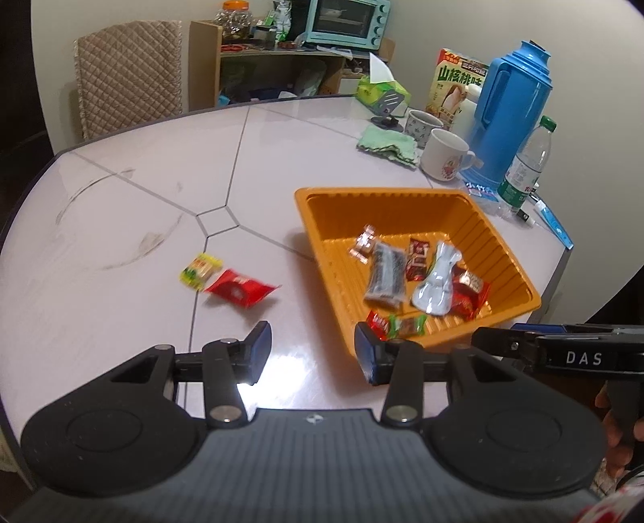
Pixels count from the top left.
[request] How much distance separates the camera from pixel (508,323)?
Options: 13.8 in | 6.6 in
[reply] 13.8 in
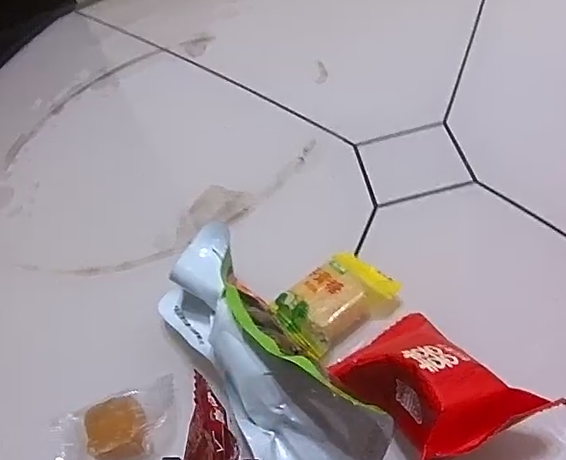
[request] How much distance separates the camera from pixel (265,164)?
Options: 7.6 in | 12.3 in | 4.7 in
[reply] 12.3 in
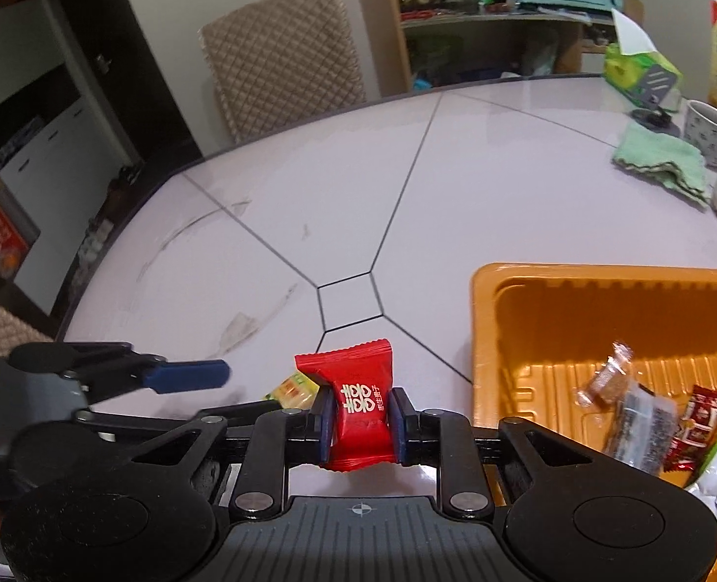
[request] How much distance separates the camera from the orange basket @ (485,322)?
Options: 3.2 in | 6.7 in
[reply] 6.7 in
